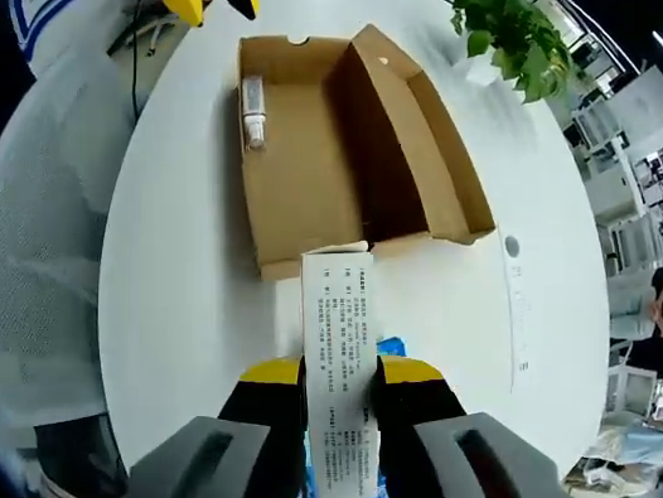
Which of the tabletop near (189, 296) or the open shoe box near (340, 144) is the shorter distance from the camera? tabletop
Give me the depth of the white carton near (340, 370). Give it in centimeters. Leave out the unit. 9.0
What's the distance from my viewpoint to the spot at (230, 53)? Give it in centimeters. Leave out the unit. 33.4
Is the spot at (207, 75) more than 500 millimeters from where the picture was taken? no
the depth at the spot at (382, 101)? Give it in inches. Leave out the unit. 10.2
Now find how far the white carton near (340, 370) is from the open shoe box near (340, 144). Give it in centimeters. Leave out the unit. 30.0
